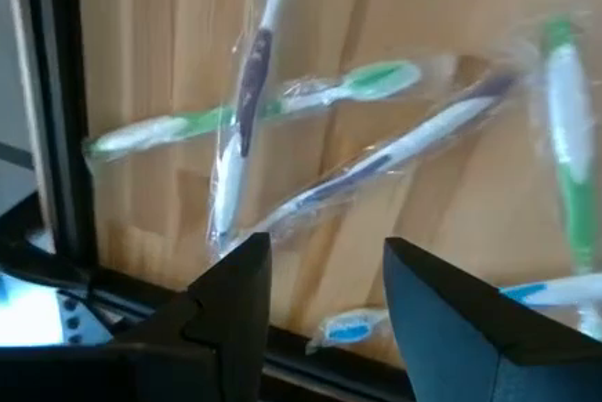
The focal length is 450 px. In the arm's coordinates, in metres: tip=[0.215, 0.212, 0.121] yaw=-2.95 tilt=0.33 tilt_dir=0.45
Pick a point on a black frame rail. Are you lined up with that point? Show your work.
Black frame rail: pixel (49, 102)
Going straight down, the gripper lands at: (387, 116)
Error right in the image: about -0.179 m
Error up in the image: about -0.002 m
Image right, in the arm's axes = (cos(yaw), sin(yaw)) = (cos(-2.95), sin(-2.95)) = (-0.982, -0.190)
Image up, in the arm's axes = (-sin(yaw), cos(yaw)) = (0.190, -0.982)
Move = error right * image right + error up * image up = -0.179 * (-0.982, -0.190) + (-0.002) * (0.190, -0.982) = (0.175, 0.036) m
New position = tip + move = (0.215, 0.212) + (0.175, 0.036) = (0.390, 0.248) m
Distance to move = sqrt(0.175^2 + 0.036^2) = 0.179 m
Lined up (within 0.02 m)? 0.179 >= 0.02, so no
